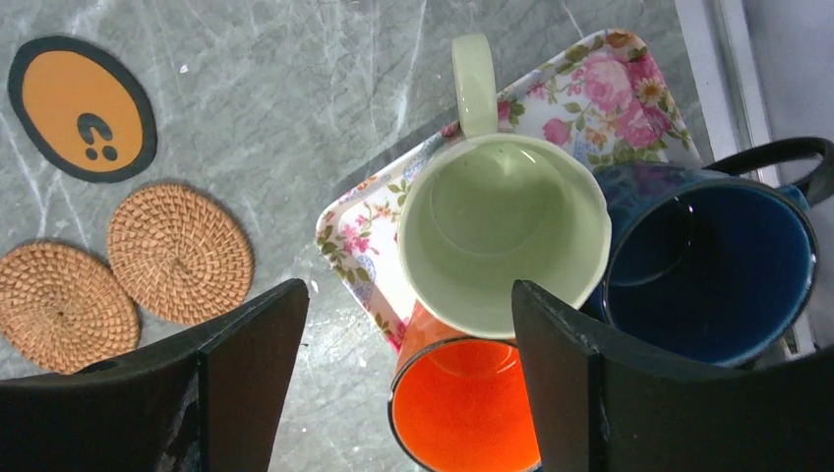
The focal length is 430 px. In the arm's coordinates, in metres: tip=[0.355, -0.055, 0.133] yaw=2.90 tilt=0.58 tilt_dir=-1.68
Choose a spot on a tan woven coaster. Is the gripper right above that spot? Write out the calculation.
Tan woven coaster: at (178, 245)
Spot straight below the gripper: (421, 245)
Error right in the picture ≈ -0.167 m
Error up in the picture ≈ -0.027 m
Picture right, in the arm's axes = (cos(yaw), sin(yaw)) = (cos(2.90), sin(2.90)) = (-0.971, 0.239)
Picture up, in the arm's axes = (-sin(yaw), cos(yaw)) = (-0.239, -0.971)
Move = error right × picture right + error up × picture up = -0.167 × (-0.971, 0.239) + (-0.027) × (-0.239, -0.971) = (0.169, -0.014) m
Target = tip + move = (0.355, -0.055) + (0.169, -0.014) = (0.524, -0.069) m
Length of the move = √(0.169² + (-0.014)²) = 0.170 m
Lined up (within 0.02 m)? 0.170 ≥ 0.02, so no
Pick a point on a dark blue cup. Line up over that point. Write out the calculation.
Dark blue cup: at (704, 287)
Spot straight below the gripper: (421, 245)
Error right in the picture ≈ 0.150 m
Error up in the picture ≈ -0.033 m
Picture right, in the arm's axes = (cos(yaw), sin(yaw)) = (cos(2.90), sin(2.90)) = (-0.971, 0.239)
Picture up, in the arm's axes = (-sin(yaw), cos(yaw)) = (-0.239, -0.971)
Move = error right × picture right + error up × picture up = 0.150 × (-0.971, 0.239) + (-0.033) × (-0.239, -0.971) = (-0.138, 0.068) m
Target = tip + move = (0.355, -0.055) + (-0.138, 0.068) = (0.217, 0.013) m
Length of the move = √((-0.138)² + 0.068²) = 0.154 m
Lined up before moving (within 0.02 m)? 0.154 ≥ 0.02, so no
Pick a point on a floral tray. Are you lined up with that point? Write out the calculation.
Floral tray: at (592, 103)
Spot straight below the gripper: (421, 245)
Error right in the picture ≈ 0.090 m
Error up in the picture ≈ 0.062 m
Picture right, in the arm's axes = (cos(yaw), sin(yaw)) = (cos(2.90), sin(2.90)) = (-0.971, 0.239)
Picture up, in the arm's axes = (-sin(yaw), cos(yaw)) = (-0.239, -0.971)
Move = error right × picture right + error up × picture up = 0.090 × (-0.971, 0.239) + 0.062 × (-0.239, -0.971) = (-0.102, -0.039) m
Target = tip + move = (0.355, -0.055) + (-0.102, -0.039) = (0.253, -0.094) m
Length of the move = √((-0.102)² + (-0.039)²) = 0.109 m
Lined up (within 0.02 m)? 0.109 ≥ 0.02, so no
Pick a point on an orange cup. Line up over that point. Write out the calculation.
Orange cup: at (458, 407)
Spot straight below the gripper: (421, 245)
Error right in the picture ≈ 0.019 m
Error up in the picture ≈ -0.112 m
Picture right, in the arm's axes = (cos(yaw), sin(yaw)) = (cos(2.90), sin(2.90)) = (-0.971, 0.239)
Picture up, in the arm's axes = (-sin(yaw), cos(yaw)) = (-0.239, -0.971)
Move = error right × picture right + error up × picture up = 0.019 × (-0.971, 0.239) + (-0.112) × (-0.239, -0.971) = (0.008, 0.113) m
Target = tip + move = (0.355, -0.055) + (0.008, 0.113) = (0.363, 0.058) m
Length of the move = √(0.008² + 0.113²) = 0.113 m
Lined up before moving (within 0.02 m)? 0.113 ≥ 0.02, so no
